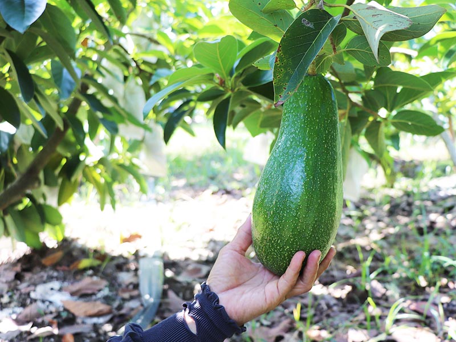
Query: To pick up the large green avocado, how wide is it across? Reply in plain English.
Result: The width of the large green avocado is 103 mm.
Query: So which is further, the large green avocado or the green leaf at 416,26? Reply in plain English.
Result: Measured from the camera, the farther of the large green avocado and the green leaf at 416,26 is the large green avocado.
Query: Find which of the dry fallen leaf at 86,308 and the dark green leaf at 300,50 lies farther from the camera. Reply in plain English.
Result: Comparing the dark green leaf at 300,50 and the dry fallen leaf at 86,308, the more distant object is the dry fallen leaf.
Query: Bigger object, the large green avocado or the dark green leaf at 300,50? answer pls
Reply in plain English.
Result: Judging true size, the larger of the large green avocado and the dark green leaf at 300,50 is the large green avocado.
Query: Along its longest axis, how long is the dry fallen leaf at 86,308? Reply in plain English.
Result: Based on the photo, the length of the dry fallen leaf at 86,308 is estimated at 121 mm.
